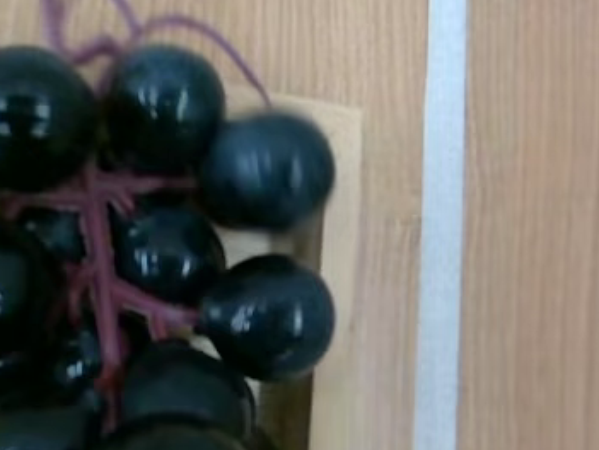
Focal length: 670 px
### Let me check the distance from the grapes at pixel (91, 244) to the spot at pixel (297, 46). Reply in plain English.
It comes to 3.4 inches.

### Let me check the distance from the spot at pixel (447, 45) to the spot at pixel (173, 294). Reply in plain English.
It comes to 4.5 inches.

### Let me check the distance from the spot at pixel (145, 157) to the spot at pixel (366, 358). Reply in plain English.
It comes to 3.1 inches.

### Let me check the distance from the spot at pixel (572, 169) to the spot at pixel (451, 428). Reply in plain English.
It comes to 3.1 inches.

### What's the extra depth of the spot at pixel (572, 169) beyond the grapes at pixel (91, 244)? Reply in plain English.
Close to 3.5 inches.

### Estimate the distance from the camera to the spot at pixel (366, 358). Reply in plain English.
It's 6.2 inches away.

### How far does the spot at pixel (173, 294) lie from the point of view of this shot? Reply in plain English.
Roughly 4.2 inches from the viewpoint.

